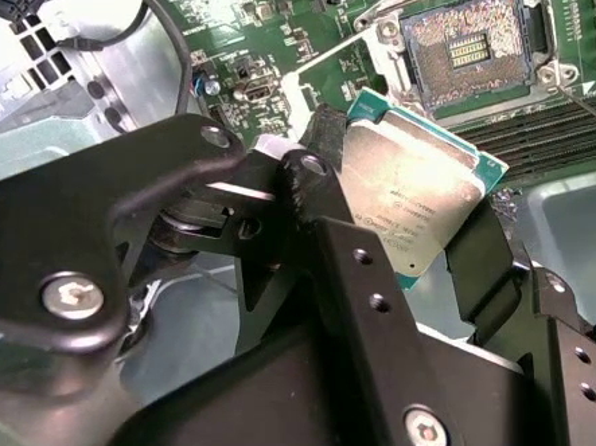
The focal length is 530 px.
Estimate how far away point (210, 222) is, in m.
0.111
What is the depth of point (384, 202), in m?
0.148
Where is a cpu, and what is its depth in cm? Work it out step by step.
Position in the image: (415, 196)
Edges: (344, 134), (459, 226)
Span in pixels = sqrt((459 - 344)^2 + (226 - 134)^2) = 147 px
True span ≈ 4.1 cm
Depth = focal length * true span / span in pixels = 530 * 4.1 / 147 = 14.8 cm
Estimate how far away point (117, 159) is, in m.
0.087
